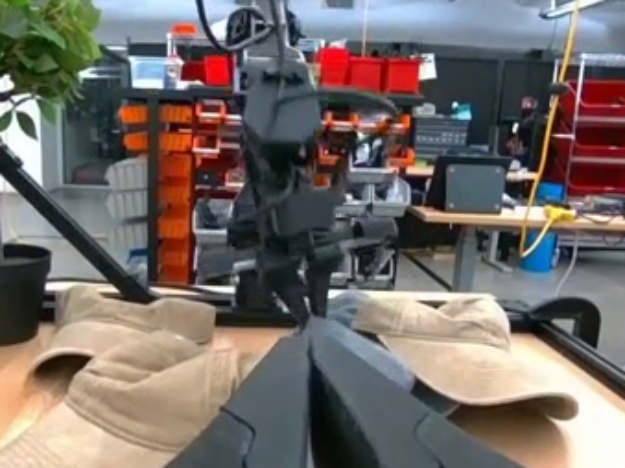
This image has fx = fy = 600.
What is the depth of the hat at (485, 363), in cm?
54.5
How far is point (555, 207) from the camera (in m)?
2.385
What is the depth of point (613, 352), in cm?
275.2
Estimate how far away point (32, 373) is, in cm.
60.9
